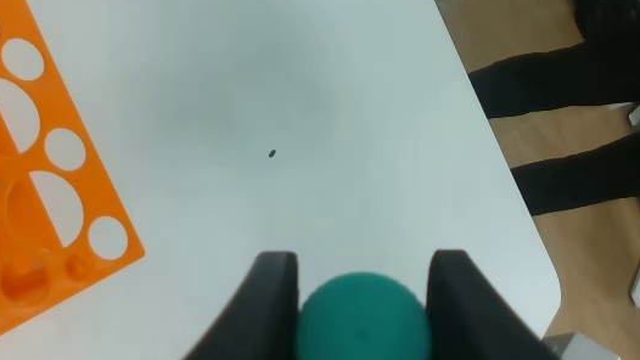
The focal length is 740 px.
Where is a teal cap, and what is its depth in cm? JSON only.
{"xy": [363, 341], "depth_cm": 10.6}
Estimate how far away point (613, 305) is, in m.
2.77
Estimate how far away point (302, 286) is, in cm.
42.0
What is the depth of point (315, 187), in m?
0.46
